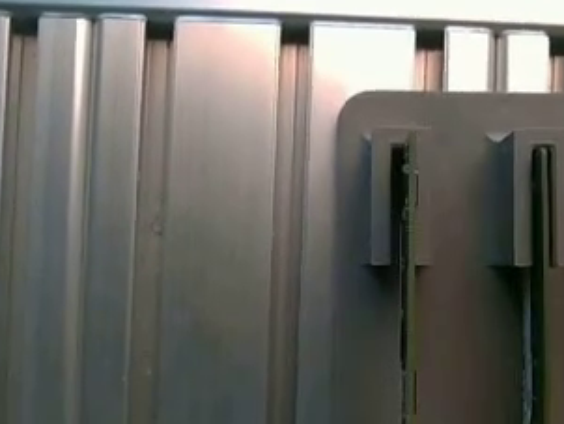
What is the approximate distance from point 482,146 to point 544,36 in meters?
0.04

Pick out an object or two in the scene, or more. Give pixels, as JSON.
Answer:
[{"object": "ram", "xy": [408, 312]}]

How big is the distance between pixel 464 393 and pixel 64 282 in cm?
11.9

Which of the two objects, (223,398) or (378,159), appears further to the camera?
(223,398)

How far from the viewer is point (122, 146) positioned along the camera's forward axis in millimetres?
223

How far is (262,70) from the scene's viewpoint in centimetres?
22.0

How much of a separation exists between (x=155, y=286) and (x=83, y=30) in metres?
0.08

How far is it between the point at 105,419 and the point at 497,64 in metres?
0.15

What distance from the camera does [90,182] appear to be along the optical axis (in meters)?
0.22

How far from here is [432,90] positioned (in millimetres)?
209

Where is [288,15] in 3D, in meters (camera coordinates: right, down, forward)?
(0.002, -0.058, 0.221)

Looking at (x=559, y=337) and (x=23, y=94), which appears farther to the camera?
(x=23, y=94)

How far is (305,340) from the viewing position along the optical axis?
0.21 m

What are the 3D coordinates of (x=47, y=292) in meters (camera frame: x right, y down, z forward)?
(-0.067, 0.023, 0.221)

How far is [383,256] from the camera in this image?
0.18 m

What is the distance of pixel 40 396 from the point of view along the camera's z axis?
21.9cm

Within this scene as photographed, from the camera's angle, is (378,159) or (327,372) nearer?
(378,159)

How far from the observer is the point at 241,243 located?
0.22m
